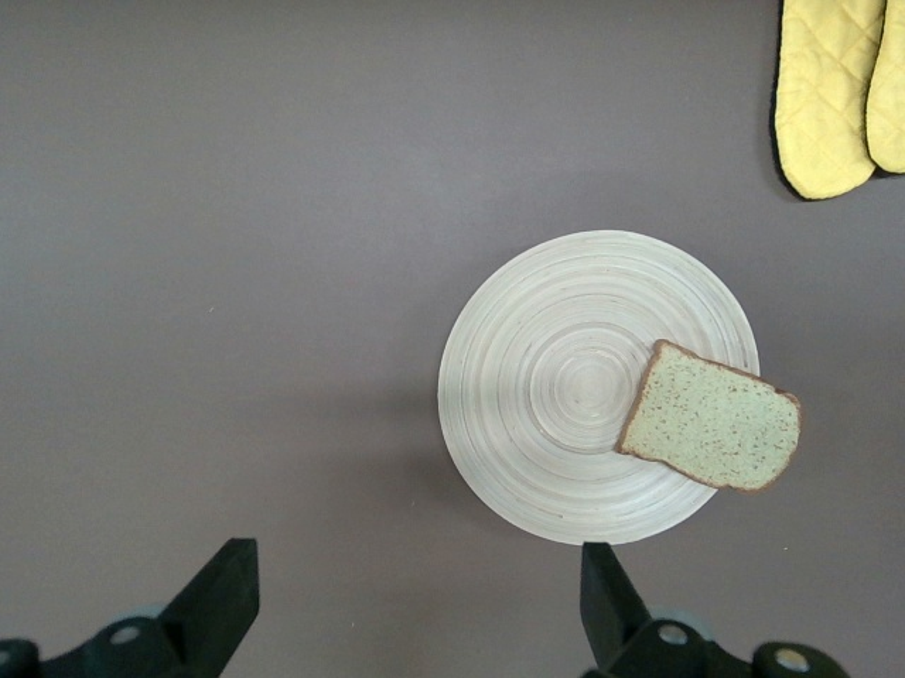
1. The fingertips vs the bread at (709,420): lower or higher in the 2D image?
Lower
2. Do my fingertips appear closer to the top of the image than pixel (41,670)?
Yes
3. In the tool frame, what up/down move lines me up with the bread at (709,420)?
1.4 inches down
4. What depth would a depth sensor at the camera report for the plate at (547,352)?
20.9 inches
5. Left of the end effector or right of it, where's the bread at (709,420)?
Right
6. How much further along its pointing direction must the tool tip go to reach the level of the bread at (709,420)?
13.0 inches
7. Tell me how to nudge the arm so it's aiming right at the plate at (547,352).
3.8 inches right, 0.9 inches up
